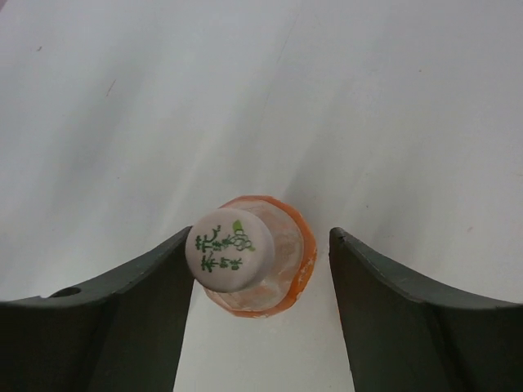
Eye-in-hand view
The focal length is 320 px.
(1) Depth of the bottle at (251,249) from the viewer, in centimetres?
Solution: 10.8 cm
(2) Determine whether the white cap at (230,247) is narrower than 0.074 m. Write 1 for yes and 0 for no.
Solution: 1
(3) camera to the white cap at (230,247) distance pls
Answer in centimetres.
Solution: 11.0 cm
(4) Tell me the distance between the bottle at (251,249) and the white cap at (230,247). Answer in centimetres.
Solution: 0.7 cm
